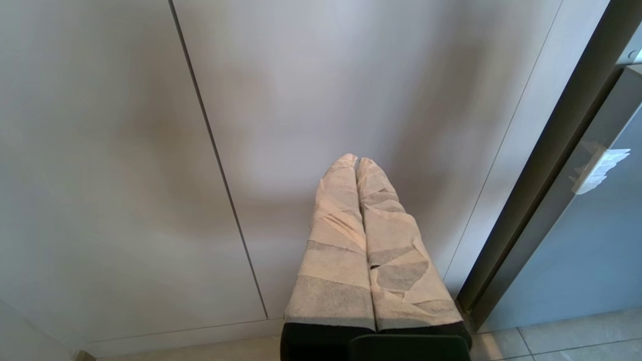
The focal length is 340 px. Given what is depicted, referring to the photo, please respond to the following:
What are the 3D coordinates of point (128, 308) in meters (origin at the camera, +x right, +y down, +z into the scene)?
(-0.419, 0.278, 0.743)

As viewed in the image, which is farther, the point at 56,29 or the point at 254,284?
the point at 254,284

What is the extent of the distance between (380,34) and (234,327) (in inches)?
31.02

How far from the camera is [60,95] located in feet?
1.325

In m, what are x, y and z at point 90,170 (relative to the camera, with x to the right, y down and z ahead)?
(-0.323, -0.014, 0.481)

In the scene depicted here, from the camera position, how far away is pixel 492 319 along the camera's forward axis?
35.58 inches

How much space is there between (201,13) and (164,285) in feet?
1.818

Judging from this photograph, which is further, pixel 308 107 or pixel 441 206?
pixel 441 206

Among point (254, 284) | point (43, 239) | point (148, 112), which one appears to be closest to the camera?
point (148, 112)

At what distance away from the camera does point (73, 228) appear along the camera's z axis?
1.810ft

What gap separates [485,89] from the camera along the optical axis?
490 mm

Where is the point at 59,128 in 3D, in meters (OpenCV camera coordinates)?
(-0.327, -0.065, 0.431)

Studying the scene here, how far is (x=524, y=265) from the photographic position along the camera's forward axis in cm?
71.0

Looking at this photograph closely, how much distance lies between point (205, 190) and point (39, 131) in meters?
0.214

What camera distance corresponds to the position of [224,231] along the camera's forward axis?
2.018 feet

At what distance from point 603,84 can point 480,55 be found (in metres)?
0.202

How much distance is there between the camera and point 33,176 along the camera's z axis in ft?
1.549

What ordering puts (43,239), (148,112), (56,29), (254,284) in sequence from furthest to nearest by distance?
(254,284) → (43,239) → (148,112) → (56,29)

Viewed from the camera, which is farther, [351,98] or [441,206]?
[441,206]

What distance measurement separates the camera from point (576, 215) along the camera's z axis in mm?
603

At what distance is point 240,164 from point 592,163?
0.531 metres

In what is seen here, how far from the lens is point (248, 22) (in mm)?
383

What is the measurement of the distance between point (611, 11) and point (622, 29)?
1.17 inches
